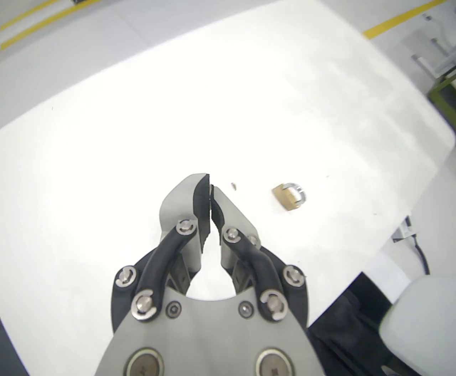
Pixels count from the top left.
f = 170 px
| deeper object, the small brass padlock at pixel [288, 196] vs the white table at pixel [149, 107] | white table |
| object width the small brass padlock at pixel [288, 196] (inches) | 1.6 |
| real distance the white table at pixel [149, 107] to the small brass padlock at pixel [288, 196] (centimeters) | 29.4 |
